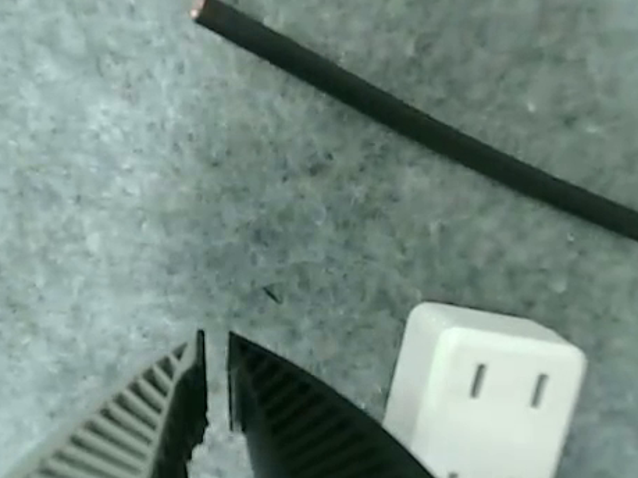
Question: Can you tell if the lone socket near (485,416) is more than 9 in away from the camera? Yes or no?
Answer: No

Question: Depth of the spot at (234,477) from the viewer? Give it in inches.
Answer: It's 5.5 in away.

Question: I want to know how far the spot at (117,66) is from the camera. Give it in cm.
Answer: The depth is 11.6 cm.

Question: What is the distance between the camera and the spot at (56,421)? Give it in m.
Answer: That's 0.130 m.

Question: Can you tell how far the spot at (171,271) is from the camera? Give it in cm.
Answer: The depth is 12.7 cm.

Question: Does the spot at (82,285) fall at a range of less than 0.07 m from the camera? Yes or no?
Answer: No

